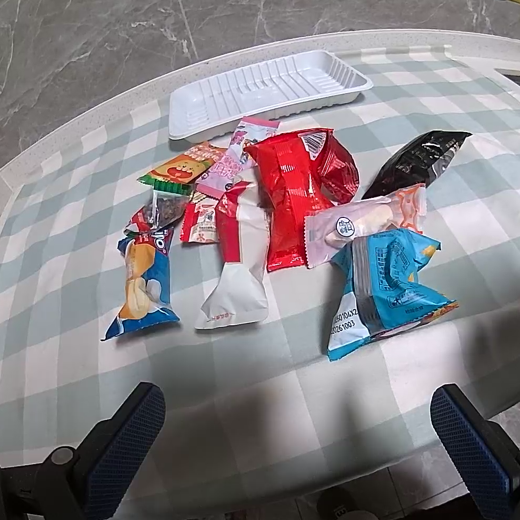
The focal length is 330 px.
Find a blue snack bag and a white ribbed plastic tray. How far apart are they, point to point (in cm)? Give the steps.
Blue snack bag: pixel (384, 300), depth: about 17.9 cm
White ribbed plastic tray: pixel (273, 89), depth: about 43.8 cm
Difference in the image plane: about 33.9 cm
Depth difference = 43.8 - 17.9 = 25.9 cm
Straight-line distance = sqrt(difference in the image plane^2 + depth difference^2) = sqrt(33.9^2 + 25.9^2) = 42.7 cm
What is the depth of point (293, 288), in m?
0.24
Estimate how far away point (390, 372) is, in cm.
19.1
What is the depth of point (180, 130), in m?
0.37
